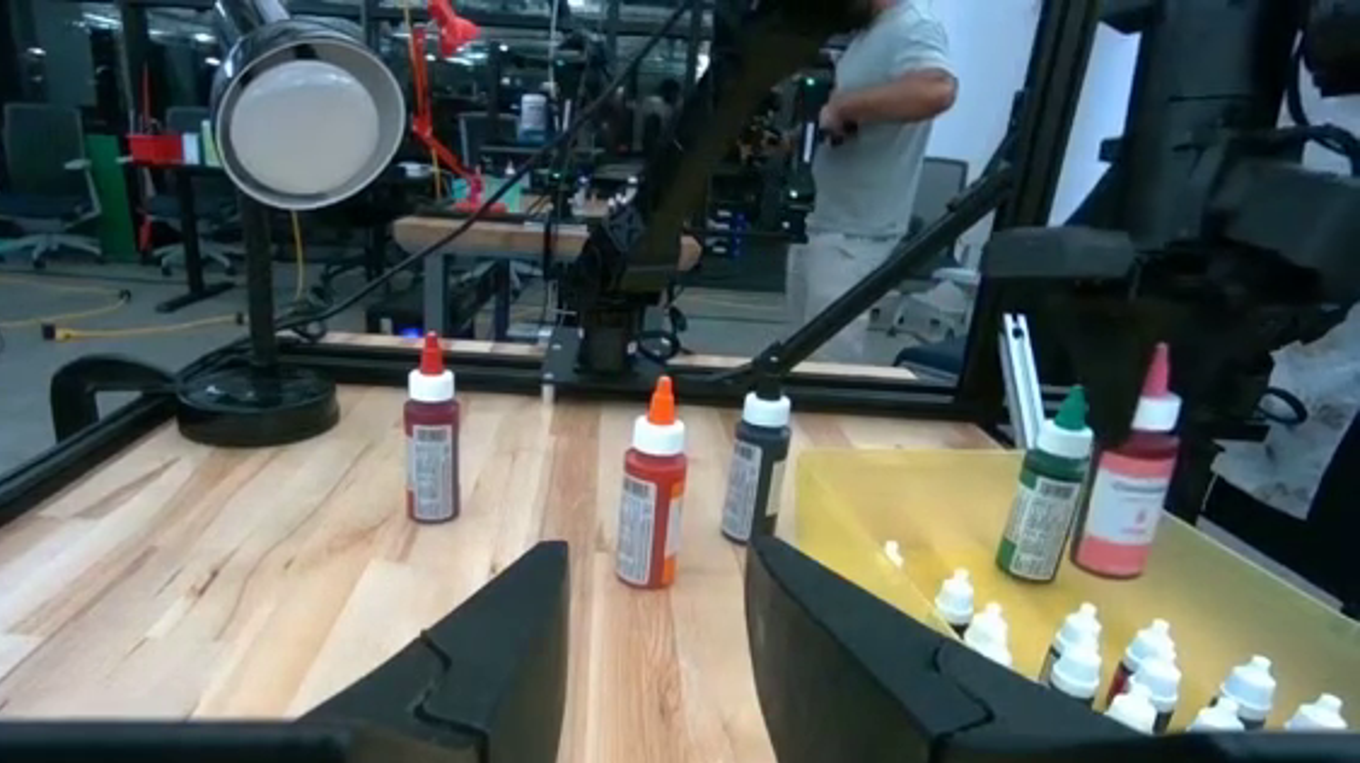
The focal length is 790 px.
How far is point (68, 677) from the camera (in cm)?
34.7
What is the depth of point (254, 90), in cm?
48.7
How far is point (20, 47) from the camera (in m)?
3.576
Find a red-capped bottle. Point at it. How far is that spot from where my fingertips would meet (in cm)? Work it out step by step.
Where the fingertips would meet: pixel (665, 578), depth ≈ 11.0 cm
Red-capped bottle: pixel (433, 406), depth ≈ 48.1 cm
Ahead = object depth - fingertip depth = 48.1 - 11.0 = 37.1 cm
Right of the fingertips ≈ -10.8 cm
Down from the fingertips ≈ -4.1 cm
Total distance = √(ahead² + right² + down²) = √(37.1² + (-10.8)² + (-4.1)²) = 38.9 cm
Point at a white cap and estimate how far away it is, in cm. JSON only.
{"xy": [1250, 679], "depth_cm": 33.4}
